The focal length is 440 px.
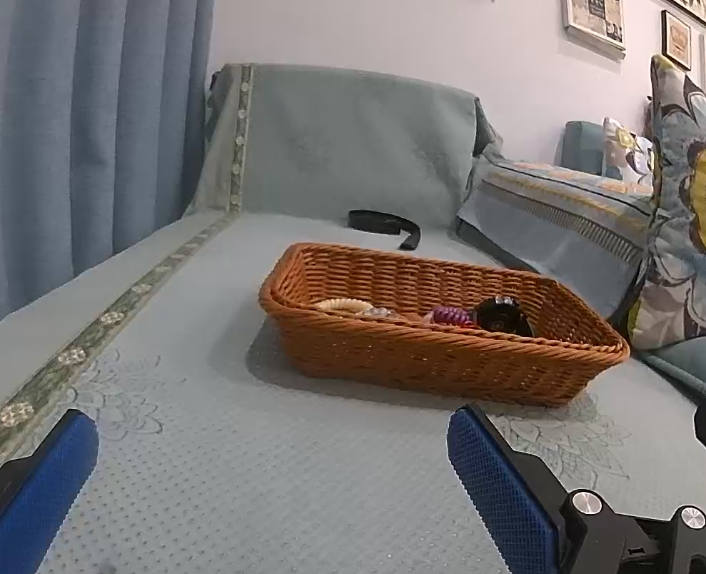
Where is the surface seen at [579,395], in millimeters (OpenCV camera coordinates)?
(209, 95, 353)

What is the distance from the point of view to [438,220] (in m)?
1.231

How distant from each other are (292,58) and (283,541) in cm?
140.4

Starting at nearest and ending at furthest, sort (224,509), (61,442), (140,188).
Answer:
(61,442), (224,509), (140,188)

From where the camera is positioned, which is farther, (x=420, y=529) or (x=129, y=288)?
(x=129, y=288)

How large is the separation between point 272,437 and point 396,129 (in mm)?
1122

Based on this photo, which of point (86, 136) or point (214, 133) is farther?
point (214, 133)

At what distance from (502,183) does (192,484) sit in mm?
1058

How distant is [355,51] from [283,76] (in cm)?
28.9

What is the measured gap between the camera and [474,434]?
0.101 meters

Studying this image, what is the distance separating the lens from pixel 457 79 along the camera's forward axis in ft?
4.414

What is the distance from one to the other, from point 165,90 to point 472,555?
46.18 inches

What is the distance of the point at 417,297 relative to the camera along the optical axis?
456 mm

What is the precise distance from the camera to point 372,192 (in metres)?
1.212

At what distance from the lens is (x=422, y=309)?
455mm

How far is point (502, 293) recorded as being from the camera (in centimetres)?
45.9

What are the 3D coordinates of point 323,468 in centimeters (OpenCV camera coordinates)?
(-1.4, 10.2, 23.3)

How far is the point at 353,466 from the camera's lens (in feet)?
0.778

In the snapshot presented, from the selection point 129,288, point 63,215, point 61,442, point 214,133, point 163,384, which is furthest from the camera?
point 214,133

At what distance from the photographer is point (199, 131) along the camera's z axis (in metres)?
1.205

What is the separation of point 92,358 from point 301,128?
102.2cm

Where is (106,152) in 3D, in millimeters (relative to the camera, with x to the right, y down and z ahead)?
(-434, -248, 674)

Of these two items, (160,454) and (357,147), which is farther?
(357,147)
